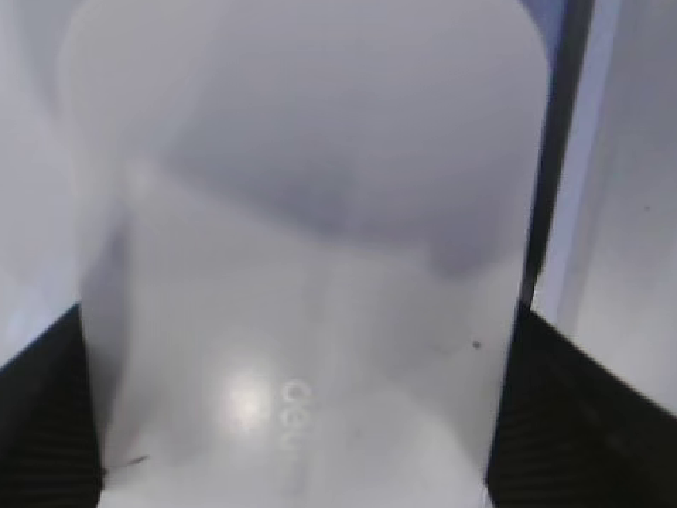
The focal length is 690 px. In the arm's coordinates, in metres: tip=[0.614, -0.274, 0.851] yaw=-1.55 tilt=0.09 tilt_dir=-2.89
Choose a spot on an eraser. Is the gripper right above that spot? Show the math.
Eraser: pixel (305, 261)
Going straight down, the gripper lands at: (293, 338)
Offset right in the image ~ 0.001 m
Offset up in the image ~ 0.026 m
Image right, in the arm's axes = (cos(yaw), sin(yaw)) = (cos(-1.55), sin(-1.55)) = (0.021, -1.000)
Image up, in the arm's axes = (-sin(yaw), cos(yaw)) = (1.000, 0.021)
Move = offset right * image right + offset up * image up = 0.001 * (0.021, -1.000) + 0.026 * (1.000, 0.021) = (0.026, 0.000) m
Target = tip + move = (0.614, -0.274) + (0.026, 0.000) = (0.640, -0.274) m
Distance to move = sqrt(0.026**2 + 0.000**2) = 0.026 m
Lined up (within 0.02 m)? 0.026 >= 0.02, so no
